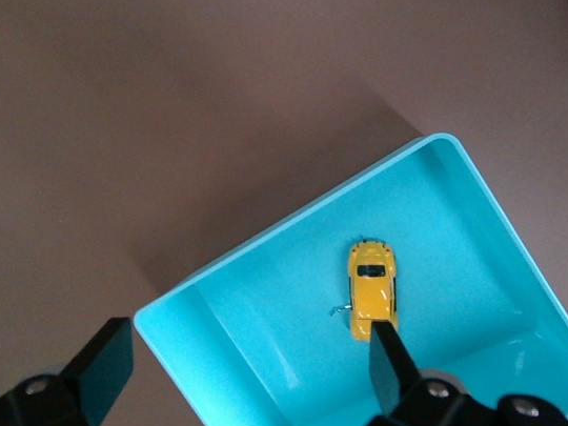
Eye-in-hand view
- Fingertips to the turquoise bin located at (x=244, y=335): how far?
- 0.324 m
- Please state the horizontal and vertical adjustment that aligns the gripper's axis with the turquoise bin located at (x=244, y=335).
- left by 0.029 m / down by 0.150 m
